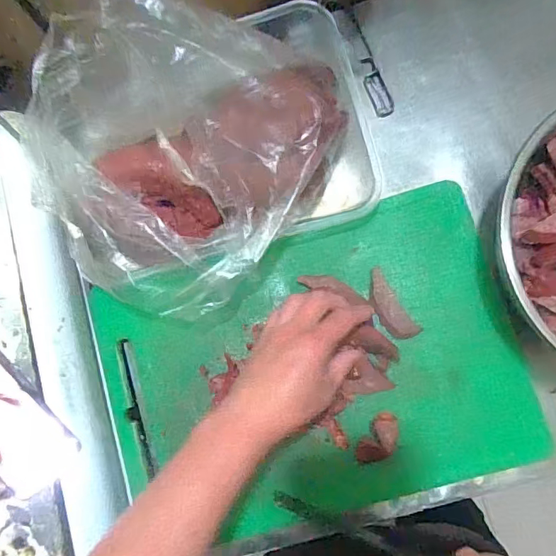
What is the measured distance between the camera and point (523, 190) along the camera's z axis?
514mm

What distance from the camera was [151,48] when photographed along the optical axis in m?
0.435

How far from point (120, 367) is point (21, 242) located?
180 mm

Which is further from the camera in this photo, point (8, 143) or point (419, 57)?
point (419, 57)

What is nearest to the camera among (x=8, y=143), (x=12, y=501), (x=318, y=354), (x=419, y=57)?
(x=318, y=354)

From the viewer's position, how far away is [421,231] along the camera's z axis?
0.534 meters

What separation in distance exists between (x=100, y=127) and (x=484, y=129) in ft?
1.464

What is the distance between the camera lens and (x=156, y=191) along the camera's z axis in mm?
517

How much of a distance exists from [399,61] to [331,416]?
44.0 centimetres

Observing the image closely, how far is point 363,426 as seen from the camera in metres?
0.499

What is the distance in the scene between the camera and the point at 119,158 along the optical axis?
515 millimetres

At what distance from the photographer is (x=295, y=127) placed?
1.568 ft

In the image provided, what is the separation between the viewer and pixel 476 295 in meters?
0.520

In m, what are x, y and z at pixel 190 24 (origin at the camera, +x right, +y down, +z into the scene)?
(-0.086, -0.248, 0.456)

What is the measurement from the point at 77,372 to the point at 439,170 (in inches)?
18.93

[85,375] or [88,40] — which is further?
[85,375]

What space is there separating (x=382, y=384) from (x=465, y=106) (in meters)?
0.352

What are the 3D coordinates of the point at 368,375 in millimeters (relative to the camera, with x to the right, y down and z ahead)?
(100, 109, 508)

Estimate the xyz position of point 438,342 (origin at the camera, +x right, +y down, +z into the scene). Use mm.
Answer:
(180, 73, 517)

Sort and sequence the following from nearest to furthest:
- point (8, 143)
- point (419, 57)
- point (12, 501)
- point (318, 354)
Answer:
point (318, 354) < point (12, 501) < point (8, 143) < point (419, 57)

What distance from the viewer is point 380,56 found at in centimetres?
58.5

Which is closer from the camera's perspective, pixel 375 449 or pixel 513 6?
pixel 375 449
